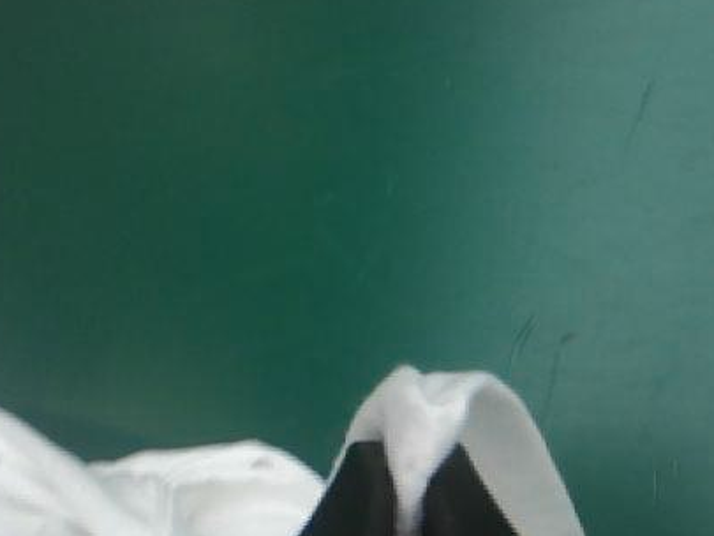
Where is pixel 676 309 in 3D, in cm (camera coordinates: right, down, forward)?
(9.6, 1.2, 25.9)

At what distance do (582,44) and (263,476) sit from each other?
0.176 m

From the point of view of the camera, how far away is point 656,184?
0.270 meters

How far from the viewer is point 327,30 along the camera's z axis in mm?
324

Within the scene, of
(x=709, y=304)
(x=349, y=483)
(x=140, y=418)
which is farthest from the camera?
(x=140, y=418)

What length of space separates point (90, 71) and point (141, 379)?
0.128 metres

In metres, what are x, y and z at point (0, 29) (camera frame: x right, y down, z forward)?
(-0.148, -0.099, 0.373)

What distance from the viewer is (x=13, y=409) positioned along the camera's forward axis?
323 mm

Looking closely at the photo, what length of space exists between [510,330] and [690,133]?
8.4 centimetres

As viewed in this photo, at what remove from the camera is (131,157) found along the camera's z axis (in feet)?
1.103

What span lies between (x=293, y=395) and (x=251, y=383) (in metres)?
0.016

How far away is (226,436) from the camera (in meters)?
0.294

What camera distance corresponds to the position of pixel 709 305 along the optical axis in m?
0.256

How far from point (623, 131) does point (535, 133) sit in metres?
0.028

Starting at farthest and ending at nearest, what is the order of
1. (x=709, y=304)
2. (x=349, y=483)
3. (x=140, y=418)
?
(x=140, y=418) → (x=709, y=304) → (x=349, y=483)

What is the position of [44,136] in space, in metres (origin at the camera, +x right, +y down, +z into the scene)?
(-0.123, -0.052, 0.351)

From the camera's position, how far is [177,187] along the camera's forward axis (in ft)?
1.071

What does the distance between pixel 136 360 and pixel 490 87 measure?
0.157 m

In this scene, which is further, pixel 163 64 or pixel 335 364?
pixel 163 64

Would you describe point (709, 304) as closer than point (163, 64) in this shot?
Yes

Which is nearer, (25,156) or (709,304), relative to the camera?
(709,304)

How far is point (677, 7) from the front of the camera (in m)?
0.282

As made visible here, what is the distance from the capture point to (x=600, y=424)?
0.257 meters
